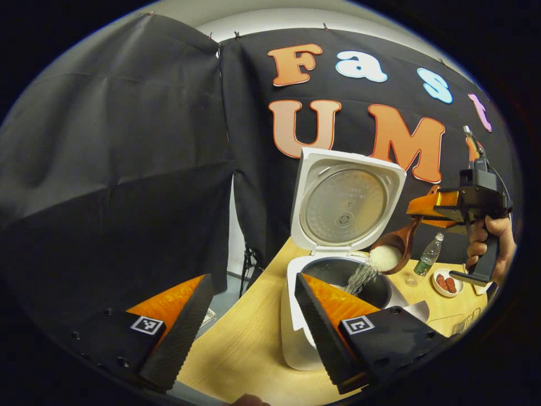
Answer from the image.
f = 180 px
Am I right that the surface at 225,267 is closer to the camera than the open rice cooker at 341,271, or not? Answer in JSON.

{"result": false}

